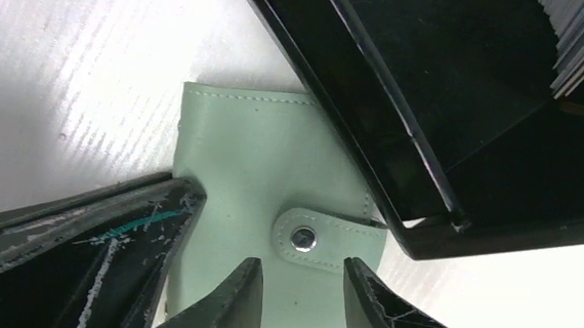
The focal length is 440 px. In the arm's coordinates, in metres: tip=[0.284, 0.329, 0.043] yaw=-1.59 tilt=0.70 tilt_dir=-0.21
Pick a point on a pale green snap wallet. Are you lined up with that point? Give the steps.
Pale green snap wallet: pixel (285, 214)
Going straight down, the gripper lands at: (293, 249)
Offset right in the picture ≈ -0.003 m
Offset up in the picture ≈ 0.014 m
Picture right, in the arm's axes = (cos(yaw), sin(yaw)) = (cos(-1.59), sin(-1.59)) = (-0.019, -1.000)
Picture up, in the arm's axes = (-sin(yaw), cos(yaw)) = (1.000, -0.019)
Move = offset right × picture right + offset up × picture up = -0.003 × (-0.019, -1.000) + 0.014 × (1.000, -0.019) = (0.014, 0.003) m
Target = tip + move = (0.284, 0.329) + (0.014, 0.003) = (0.298, 0.332) m
Distance to move = √(0.014² + 0.003²) = 0.014 m
Lined up (within 0.02 m)? 0.014 < 0.02, so yes
